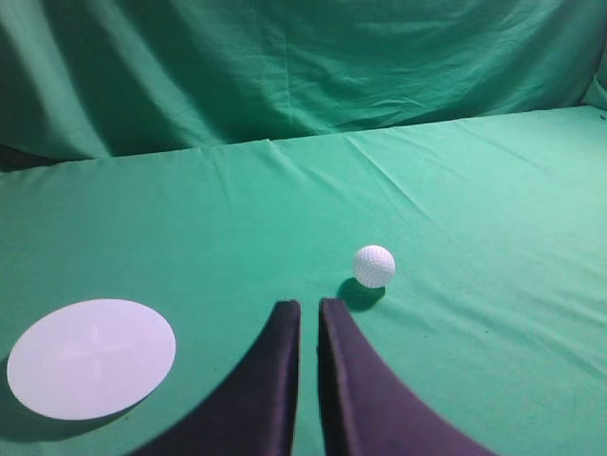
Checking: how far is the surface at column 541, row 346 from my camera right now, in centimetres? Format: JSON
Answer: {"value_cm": 38.3}
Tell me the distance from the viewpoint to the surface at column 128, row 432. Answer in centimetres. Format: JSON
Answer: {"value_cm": 31.5}
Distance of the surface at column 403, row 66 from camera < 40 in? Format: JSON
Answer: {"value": true}
